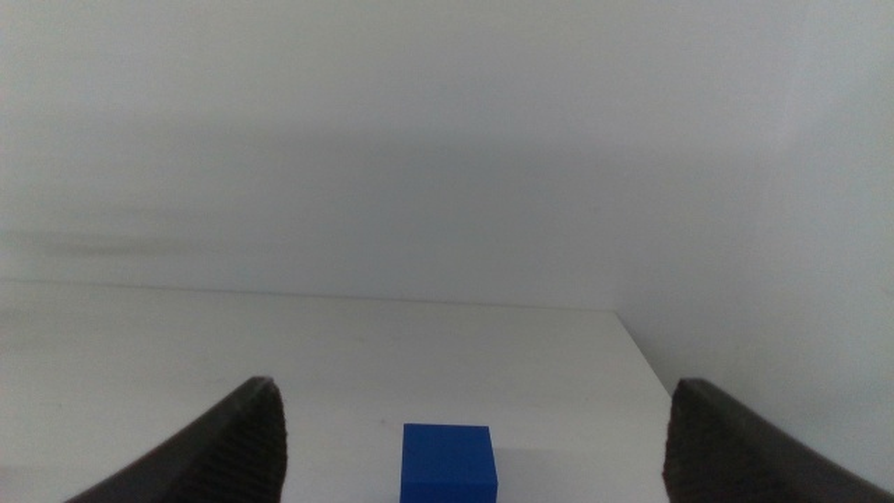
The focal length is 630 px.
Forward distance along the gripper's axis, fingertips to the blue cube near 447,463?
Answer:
17.8 centimeters.
